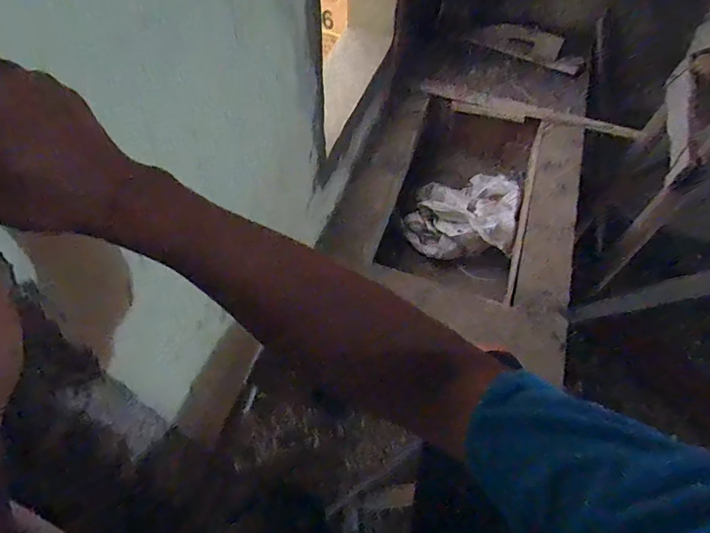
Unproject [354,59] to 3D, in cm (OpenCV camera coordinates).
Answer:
(0.1, -49.4, 108.3)

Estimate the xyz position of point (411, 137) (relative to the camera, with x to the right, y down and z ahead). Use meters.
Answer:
(0.160, -0.360, 1.257)

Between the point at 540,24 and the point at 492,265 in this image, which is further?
the point at 540,24

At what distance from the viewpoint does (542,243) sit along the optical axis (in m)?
1.022

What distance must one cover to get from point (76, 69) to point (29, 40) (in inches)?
1.48

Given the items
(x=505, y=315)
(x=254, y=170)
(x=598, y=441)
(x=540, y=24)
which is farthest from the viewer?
(x=540, y=24)

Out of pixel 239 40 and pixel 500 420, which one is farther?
pixel 239 40

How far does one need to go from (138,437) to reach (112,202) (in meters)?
0.391

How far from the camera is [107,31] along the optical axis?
354 millimetres

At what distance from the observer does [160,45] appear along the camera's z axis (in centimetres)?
41.4

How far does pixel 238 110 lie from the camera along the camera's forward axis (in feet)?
1.877

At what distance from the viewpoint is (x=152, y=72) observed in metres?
0.413

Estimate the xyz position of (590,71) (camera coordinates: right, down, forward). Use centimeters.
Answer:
(66.8, -55.0, 126.0)

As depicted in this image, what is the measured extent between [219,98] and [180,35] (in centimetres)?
9.5

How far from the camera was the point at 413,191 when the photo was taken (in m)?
1.321

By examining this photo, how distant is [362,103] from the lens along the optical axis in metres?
1.042

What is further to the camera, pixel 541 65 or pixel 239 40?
pixel 541 65

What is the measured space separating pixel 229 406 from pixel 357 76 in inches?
29.96

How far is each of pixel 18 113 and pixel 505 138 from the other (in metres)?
1.227

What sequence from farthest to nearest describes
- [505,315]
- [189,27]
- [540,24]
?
1. [540,24]
2. [505,315]
3. [189,27]

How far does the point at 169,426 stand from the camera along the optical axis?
1.979ft

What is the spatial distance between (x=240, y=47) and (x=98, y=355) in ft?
1.229

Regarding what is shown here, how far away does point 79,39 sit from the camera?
33.0 centimetres
